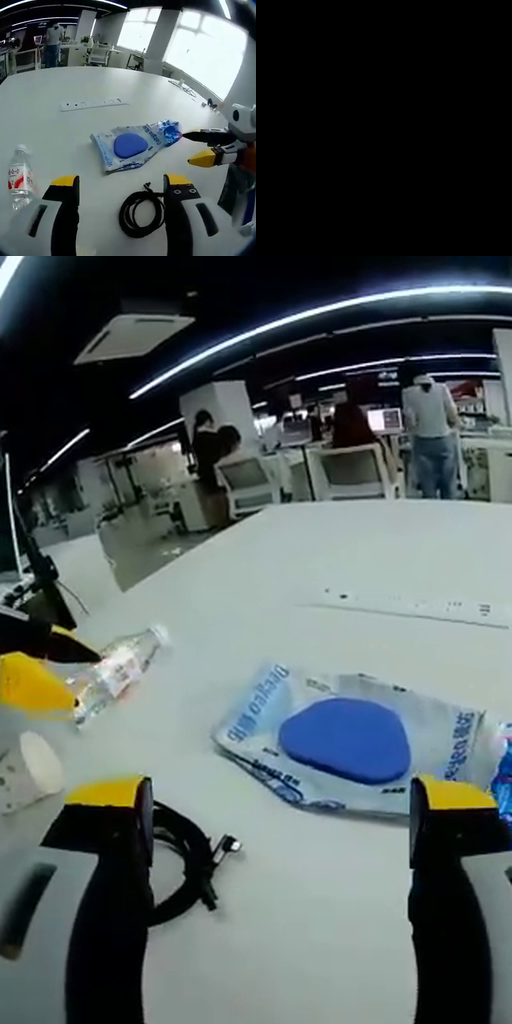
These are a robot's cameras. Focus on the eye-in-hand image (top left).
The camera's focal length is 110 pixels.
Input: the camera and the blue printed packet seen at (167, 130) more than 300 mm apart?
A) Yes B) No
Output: A) Yes
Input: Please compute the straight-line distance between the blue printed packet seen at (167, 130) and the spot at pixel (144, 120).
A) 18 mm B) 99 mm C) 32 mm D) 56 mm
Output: B) 99 mm
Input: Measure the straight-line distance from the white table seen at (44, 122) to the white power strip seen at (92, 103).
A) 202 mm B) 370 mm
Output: A) 202 mm
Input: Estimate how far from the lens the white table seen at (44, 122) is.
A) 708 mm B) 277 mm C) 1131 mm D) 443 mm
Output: B) 277 mm
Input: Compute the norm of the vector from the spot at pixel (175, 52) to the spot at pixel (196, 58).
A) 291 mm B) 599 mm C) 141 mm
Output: B) 599 mm
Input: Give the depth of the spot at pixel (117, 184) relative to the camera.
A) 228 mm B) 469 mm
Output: A) 228 mm
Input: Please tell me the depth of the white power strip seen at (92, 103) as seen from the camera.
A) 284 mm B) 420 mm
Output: B) 420 mm
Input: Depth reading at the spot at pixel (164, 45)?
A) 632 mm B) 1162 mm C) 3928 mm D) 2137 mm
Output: D) 2137 mm
